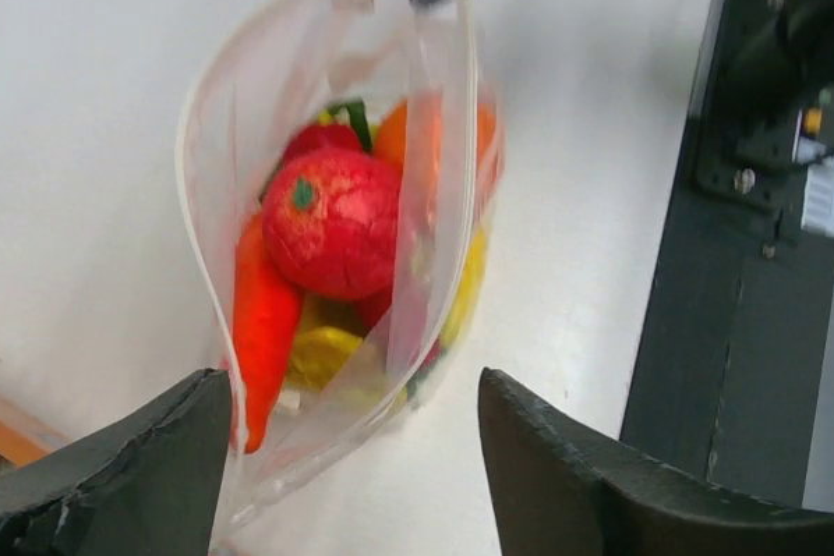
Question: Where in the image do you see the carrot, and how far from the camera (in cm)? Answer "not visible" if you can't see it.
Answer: (267, 319), 26.6 cm

